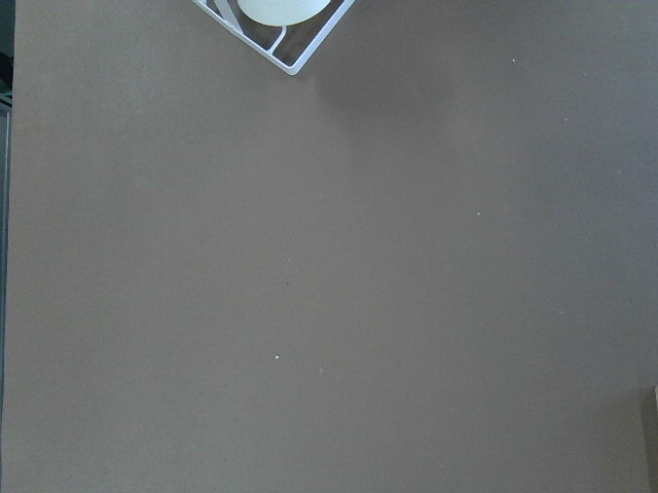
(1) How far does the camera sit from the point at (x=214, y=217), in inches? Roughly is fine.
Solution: The point at (x=214, y=217) sits about 16 in away.
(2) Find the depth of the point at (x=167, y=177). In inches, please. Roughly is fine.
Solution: 16 in or so.
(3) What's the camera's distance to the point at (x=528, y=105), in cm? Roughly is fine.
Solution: About 40 cm from the camera.
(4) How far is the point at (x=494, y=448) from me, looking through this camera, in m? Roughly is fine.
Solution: The point at (x=494, y=448) sits about 0.38 m away.
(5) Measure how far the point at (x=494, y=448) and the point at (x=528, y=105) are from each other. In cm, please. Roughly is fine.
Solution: 28 cm or so.
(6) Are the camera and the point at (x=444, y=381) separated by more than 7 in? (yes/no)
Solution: yes
